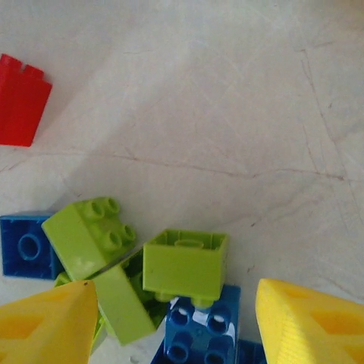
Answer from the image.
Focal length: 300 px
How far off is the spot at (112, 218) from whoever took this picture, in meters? About 0.149 meters
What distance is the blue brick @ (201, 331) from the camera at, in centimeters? About 12.8 centimeters
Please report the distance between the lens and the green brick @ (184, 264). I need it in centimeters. About 11.7 centimeters
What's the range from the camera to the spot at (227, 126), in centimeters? About 14.1 centimeters
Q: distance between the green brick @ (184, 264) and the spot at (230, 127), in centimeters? About 6.6 centimeters
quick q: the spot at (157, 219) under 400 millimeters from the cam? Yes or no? Yes
